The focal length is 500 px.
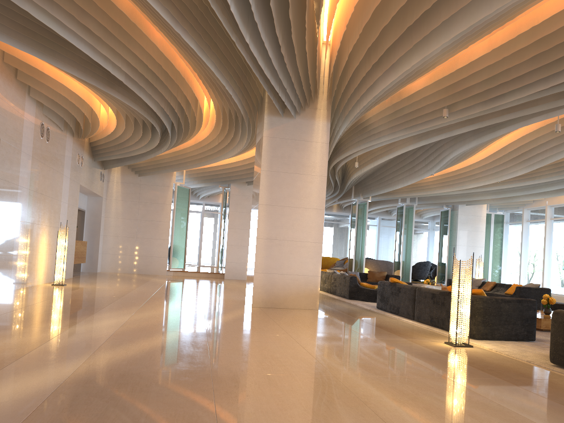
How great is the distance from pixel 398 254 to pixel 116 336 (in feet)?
54.1

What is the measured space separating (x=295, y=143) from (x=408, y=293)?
3.40 meters

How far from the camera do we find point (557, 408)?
3.40m

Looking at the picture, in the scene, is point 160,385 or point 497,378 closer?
point 160,385

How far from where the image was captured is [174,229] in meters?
18.8

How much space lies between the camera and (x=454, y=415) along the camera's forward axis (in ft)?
10.2

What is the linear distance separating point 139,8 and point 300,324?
15.2ft

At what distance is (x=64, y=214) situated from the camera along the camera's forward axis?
42.3ft

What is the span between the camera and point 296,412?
3.00m

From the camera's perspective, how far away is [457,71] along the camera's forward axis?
7.88 meters

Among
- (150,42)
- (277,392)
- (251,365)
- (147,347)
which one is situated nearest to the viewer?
(277,392)

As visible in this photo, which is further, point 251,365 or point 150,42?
point 150,42

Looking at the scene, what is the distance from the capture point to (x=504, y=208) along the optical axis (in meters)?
20.8

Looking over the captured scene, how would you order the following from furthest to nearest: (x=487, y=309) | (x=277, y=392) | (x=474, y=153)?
(x=474, y=153) > (x=487, y=309) > (x=277, y=392)

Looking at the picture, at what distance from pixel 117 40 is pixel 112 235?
12.0 meters

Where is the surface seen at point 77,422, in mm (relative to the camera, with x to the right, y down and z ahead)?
(-1079, 1112, 2633)

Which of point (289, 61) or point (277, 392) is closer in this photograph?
point (277, 392)

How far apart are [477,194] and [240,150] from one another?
31.8 ft

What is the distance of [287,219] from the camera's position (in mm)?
9310

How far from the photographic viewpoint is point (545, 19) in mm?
5953

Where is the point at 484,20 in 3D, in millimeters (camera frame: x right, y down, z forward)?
(2155, -2035, 5432)

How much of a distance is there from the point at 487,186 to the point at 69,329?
45.6ft

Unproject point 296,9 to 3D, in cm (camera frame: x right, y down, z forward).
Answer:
(20, -267, 689)
